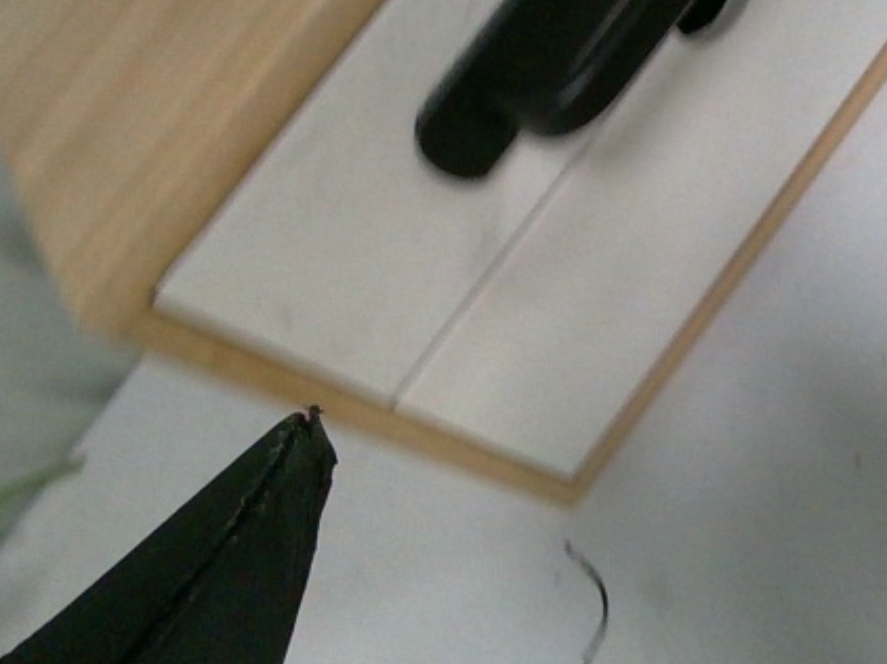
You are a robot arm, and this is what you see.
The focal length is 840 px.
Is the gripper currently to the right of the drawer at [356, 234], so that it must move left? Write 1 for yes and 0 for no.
1
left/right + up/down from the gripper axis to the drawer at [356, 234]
Left: 6 centimeters, down: 4 centimeters.
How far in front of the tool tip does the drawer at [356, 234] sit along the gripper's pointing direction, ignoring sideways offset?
10 centimeters.
